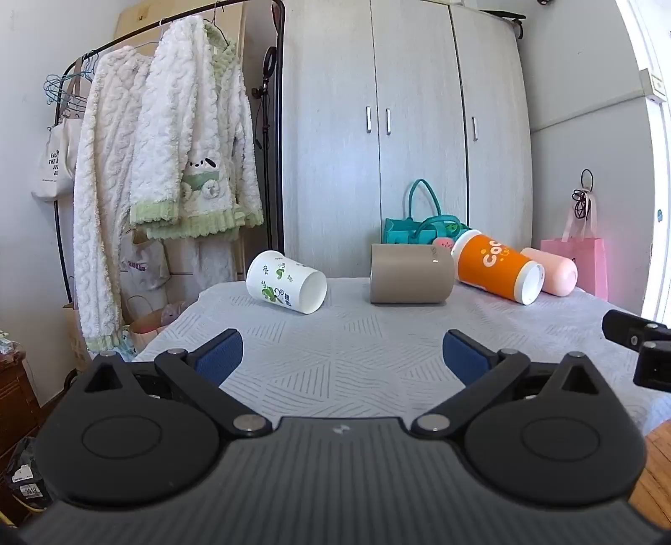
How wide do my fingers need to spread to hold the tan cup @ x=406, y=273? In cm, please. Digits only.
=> 7.4
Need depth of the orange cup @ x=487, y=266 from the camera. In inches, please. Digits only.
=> 16.2
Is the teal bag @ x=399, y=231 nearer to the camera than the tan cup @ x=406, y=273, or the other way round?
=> tan cup
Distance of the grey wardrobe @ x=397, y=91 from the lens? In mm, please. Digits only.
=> 1037
